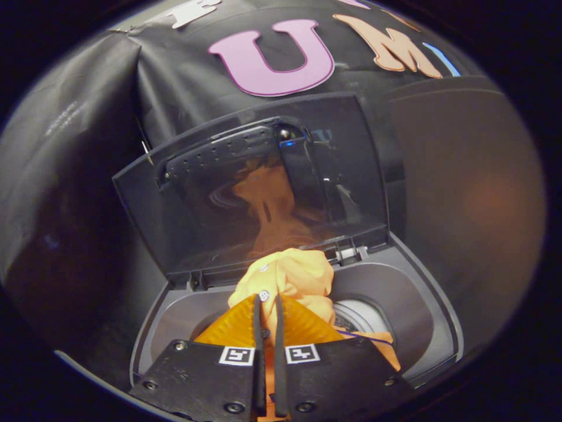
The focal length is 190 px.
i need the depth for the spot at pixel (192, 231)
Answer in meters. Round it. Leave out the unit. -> 0.24
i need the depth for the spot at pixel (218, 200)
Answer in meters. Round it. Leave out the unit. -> 0.23
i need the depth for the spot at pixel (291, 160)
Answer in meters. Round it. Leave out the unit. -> 0.21
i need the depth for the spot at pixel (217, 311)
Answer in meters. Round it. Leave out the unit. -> 0.21
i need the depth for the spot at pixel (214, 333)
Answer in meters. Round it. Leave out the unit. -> 0.08
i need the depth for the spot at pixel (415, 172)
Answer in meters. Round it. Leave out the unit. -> 0.38
